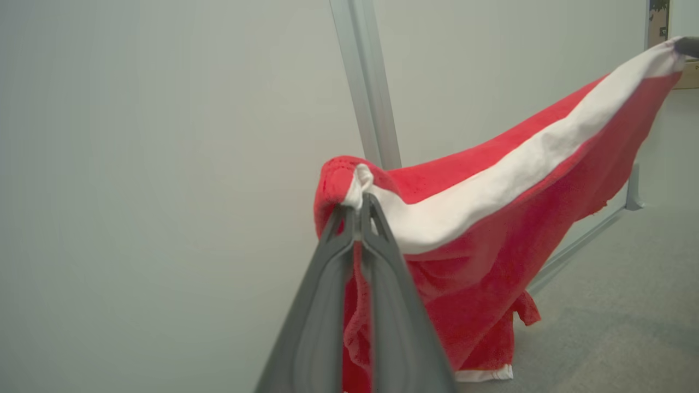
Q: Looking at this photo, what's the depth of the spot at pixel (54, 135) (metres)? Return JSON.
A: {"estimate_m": 0.23}
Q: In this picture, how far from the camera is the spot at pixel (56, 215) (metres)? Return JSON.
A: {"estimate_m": 0.24}
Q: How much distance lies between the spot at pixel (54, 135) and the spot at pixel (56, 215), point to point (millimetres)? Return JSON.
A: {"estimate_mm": 76}
